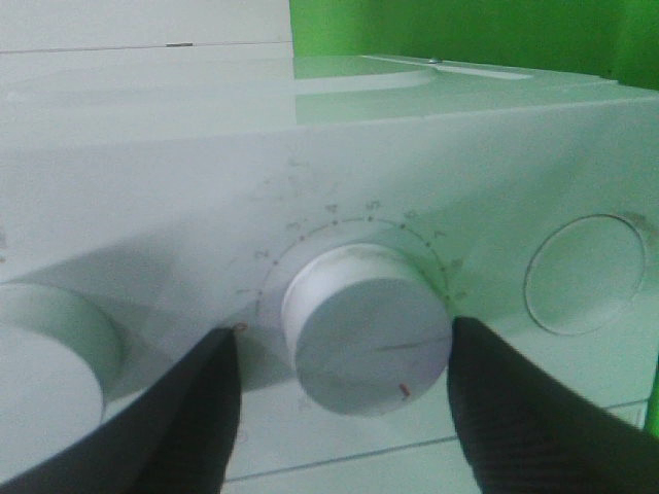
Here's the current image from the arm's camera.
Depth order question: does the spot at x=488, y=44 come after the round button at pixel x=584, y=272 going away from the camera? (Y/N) Y
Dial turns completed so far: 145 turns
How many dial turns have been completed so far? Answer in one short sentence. 145 turns have been completed so far.
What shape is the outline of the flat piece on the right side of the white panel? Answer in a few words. A circle
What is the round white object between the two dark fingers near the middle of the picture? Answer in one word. Knob
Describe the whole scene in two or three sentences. A white appliance control panel is seen up close, with a round dial in the middle, part of another knob at the left and a flat circular piece at the right. Two dark gripper fingers reach in from the bottom on either side of the middle dial. A bright green surface shows at the top right.
